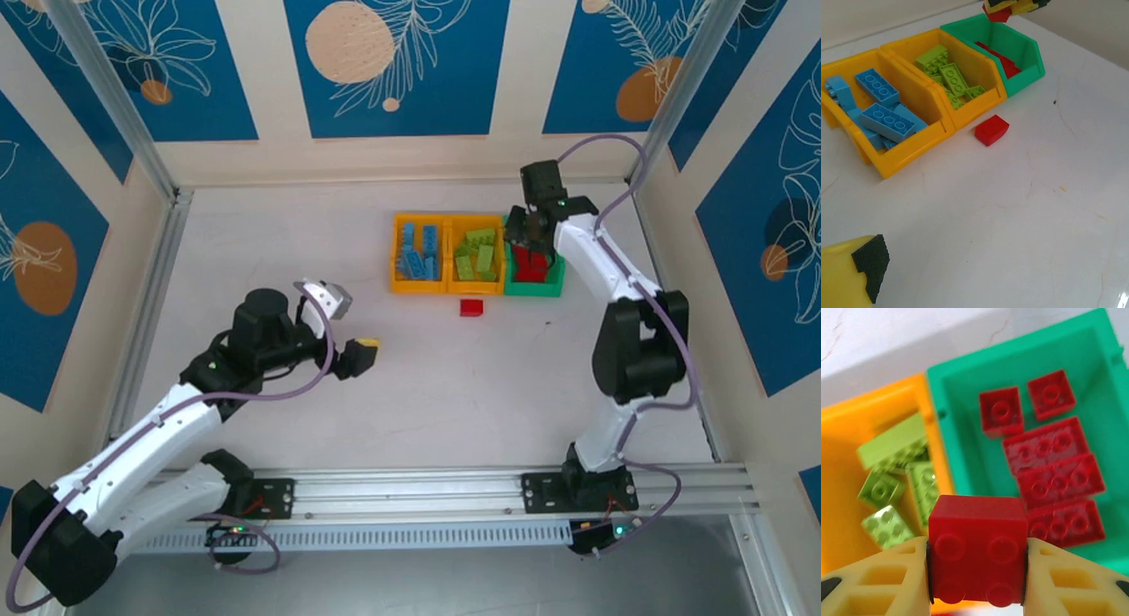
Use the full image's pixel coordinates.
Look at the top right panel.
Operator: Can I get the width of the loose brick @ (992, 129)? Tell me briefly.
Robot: 0.052 metres wide.
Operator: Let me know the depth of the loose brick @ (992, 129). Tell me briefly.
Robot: It's 0.396 metres away.
